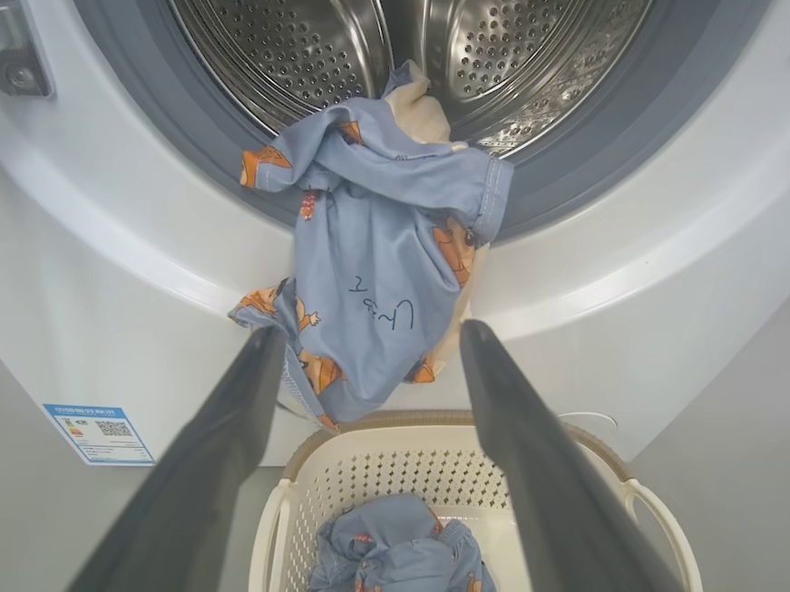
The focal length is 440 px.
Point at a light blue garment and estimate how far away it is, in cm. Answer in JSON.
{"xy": [386, 548], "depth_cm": 36.4}
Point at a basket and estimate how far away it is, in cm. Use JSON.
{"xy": [403, 452], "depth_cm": 40.7}
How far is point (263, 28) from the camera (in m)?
0.52
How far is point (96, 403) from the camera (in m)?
0.37
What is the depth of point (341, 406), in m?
0.28
